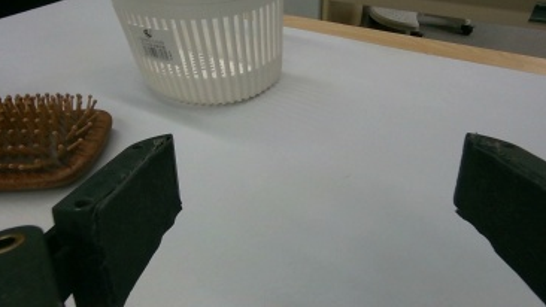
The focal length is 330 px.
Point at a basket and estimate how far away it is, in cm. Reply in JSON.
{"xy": [197, 6], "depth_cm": 23.2}
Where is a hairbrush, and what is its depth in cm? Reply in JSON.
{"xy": [39, 131], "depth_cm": 22.5}
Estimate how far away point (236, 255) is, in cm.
17.8
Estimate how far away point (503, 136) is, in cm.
25.2
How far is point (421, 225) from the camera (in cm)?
19.1
